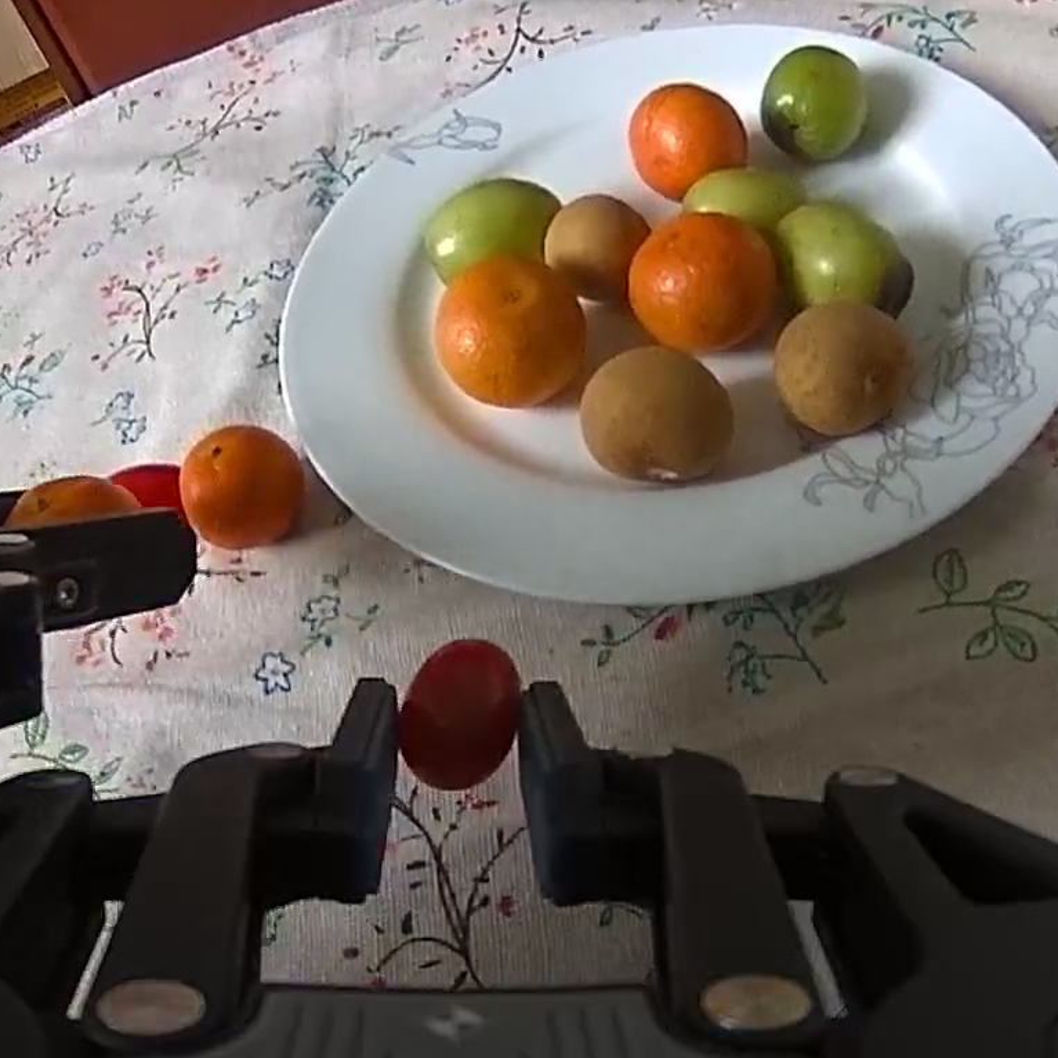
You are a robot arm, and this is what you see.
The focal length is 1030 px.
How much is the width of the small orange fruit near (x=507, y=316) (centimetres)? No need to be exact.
3 centimetres
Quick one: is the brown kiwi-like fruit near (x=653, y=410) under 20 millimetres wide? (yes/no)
no
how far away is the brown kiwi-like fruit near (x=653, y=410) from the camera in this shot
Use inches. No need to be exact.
8 inches
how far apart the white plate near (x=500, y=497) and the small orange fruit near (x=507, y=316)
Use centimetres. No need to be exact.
4 centimetres
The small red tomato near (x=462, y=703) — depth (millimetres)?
137 millimetres
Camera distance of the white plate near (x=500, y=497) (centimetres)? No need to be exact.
22 centimetres
